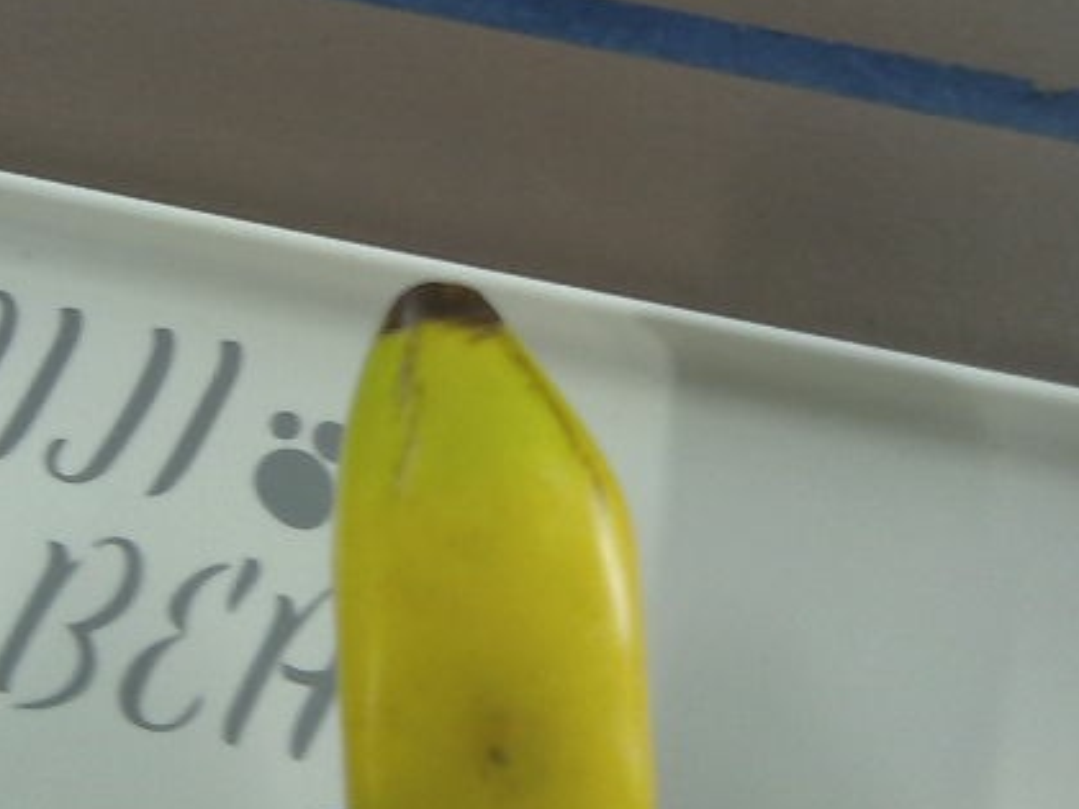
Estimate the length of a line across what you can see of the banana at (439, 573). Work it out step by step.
Real span ≈ 3.3 cm
Opposite edges: (334, 578), (634, 564)
Apparent span = √((634 − 334)² + (578 − 564)²) = 300 px
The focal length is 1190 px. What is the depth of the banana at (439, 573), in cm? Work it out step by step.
Distance from the camera = focal length × real span / apparent span = 1190 × 3.3 / 300 = 13.1 cm
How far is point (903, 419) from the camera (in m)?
0.199
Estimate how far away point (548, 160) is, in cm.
21.2
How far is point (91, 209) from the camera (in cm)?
20.4
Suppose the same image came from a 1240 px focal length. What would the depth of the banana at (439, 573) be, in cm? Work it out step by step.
Distance from the camera = focal length × real span / apparent span = 1240 × 3.3 / 300 = 13.6 cm
